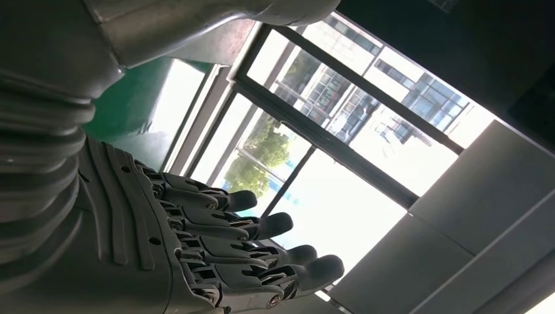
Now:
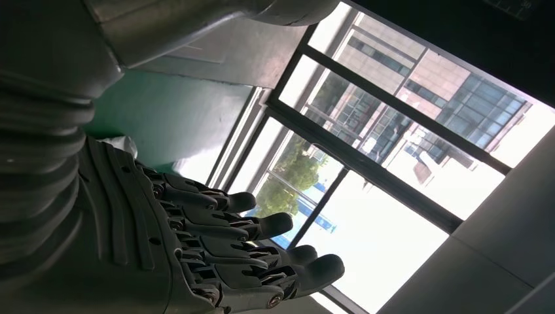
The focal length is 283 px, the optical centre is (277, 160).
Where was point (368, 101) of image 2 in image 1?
[340, 79]
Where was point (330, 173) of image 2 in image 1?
[300, 151]
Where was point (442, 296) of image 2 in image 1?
[397, 266]
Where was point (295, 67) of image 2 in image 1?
[264, 41]
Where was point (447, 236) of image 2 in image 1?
[405, 212]
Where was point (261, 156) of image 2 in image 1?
[231, 133]
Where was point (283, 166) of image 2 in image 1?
[254, 143]
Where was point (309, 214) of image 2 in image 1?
[278, 190]
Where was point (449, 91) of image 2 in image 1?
[416, 73]
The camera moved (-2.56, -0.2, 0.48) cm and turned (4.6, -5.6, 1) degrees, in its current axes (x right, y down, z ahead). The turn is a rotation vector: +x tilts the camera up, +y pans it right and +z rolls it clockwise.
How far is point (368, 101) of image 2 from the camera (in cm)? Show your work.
Match in image 1: (340, 79)
Lens distortion: small
Without the rotation = (340, 79) rotated by (-4.6, 5.6, -1) degrees = (367, 100)
Parallax in x = 367 - 368 = -1 px, too small to triangulate
Depth ≈ 258.0 cm
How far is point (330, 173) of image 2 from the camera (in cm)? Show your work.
Match in image 1: (300, 151)
Lens distortion: small
Without the rotation = (300, 151) rotated by (-4.6, 5.6, -1) degrees = (328, 173)
Parallax in x = 328 - 330 = -2 px, too small to triangulate
Depth ≈ 277.8 cm
